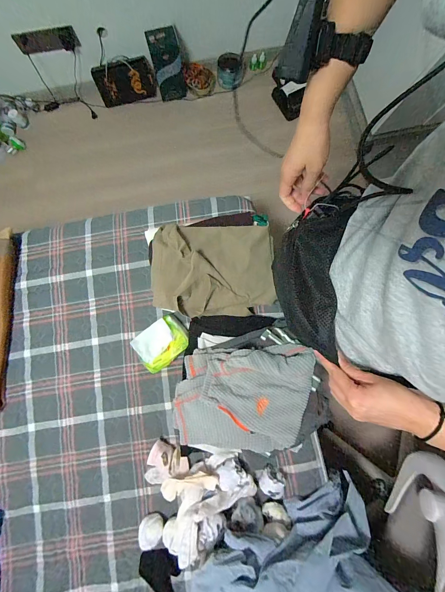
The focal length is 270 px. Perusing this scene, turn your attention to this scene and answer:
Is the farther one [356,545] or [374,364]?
[356,545]

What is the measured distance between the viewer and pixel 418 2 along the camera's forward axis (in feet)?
0.797

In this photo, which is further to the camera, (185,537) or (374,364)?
(185,537)

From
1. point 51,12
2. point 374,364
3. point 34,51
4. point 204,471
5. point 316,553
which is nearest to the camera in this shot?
point 374,364

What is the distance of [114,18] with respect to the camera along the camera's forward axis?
0.992 metres

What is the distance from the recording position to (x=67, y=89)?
1242mm

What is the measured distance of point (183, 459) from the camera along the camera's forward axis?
0.775 m

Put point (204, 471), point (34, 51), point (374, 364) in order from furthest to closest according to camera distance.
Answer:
point (34, 51) → point (204, 471) → point (374, 364)

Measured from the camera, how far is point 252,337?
72.7 cm

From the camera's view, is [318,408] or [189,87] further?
[189,87]

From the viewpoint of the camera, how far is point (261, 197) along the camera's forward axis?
1.379 metres

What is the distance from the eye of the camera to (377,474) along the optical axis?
114.1 centimetres

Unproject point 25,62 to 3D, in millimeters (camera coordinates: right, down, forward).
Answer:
(-907, -1082, 1101)

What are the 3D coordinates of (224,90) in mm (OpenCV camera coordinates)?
(8, -1130, 1348)

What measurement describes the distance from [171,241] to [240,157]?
895 millimetres

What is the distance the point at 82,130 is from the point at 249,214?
129.3cm

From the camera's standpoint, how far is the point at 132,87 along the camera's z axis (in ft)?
4.173

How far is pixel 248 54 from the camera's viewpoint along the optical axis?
127.5 cm

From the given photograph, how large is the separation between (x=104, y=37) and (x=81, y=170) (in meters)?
0.613

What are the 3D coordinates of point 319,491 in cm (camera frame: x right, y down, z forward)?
(24.7, 49.3, 78.3)

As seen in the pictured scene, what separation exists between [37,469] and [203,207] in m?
0.859

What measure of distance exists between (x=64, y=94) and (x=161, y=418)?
1.593 m

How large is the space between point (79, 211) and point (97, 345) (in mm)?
984
